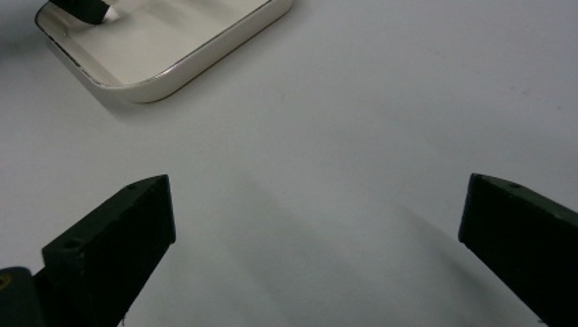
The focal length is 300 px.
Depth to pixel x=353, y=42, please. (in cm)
18

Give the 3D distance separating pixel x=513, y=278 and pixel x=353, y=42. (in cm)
15

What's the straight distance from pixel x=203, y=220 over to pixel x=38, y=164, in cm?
10

